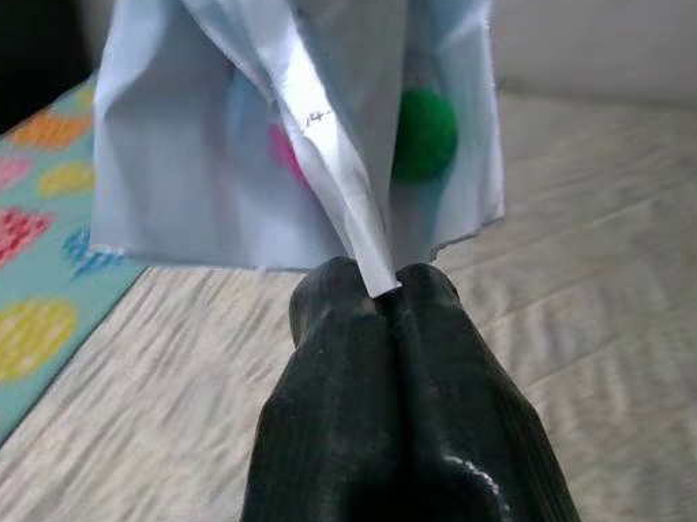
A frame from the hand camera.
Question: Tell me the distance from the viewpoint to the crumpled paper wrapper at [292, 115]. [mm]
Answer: 106 millimetres

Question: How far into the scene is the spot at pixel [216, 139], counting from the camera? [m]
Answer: 0.126 metres

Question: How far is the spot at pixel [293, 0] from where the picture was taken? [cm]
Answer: 10.2 centimetres

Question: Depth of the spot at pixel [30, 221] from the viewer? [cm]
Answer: 81.9 centimetres

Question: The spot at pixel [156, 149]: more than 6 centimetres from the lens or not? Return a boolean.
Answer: True

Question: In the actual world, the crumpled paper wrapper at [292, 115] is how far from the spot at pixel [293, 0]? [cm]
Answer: 2.1 centimetres

